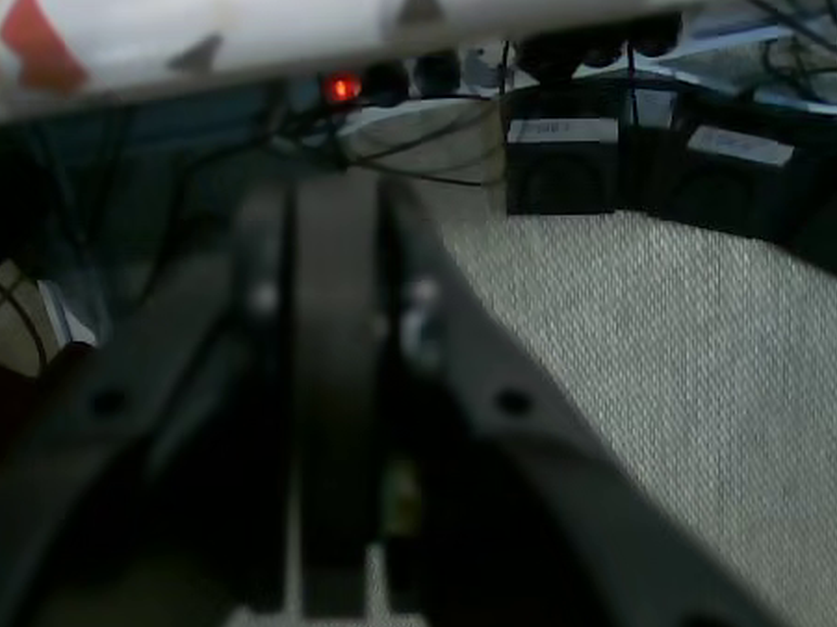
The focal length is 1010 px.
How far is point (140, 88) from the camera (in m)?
0.136
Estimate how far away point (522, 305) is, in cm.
92.9
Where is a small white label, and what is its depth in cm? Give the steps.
Location: (719, 141)
Edges: (692, 136), (790, 155)
Span in pixels = sqrt((790 - 692)^2 + (155 - 136)^2) = 100 px
Real span: about 7.8 cm
Distance from the camera = focal length * real span / span in pixels = 1010 * 7.8 / 100 = 78.8 cm
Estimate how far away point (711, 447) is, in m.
0.949
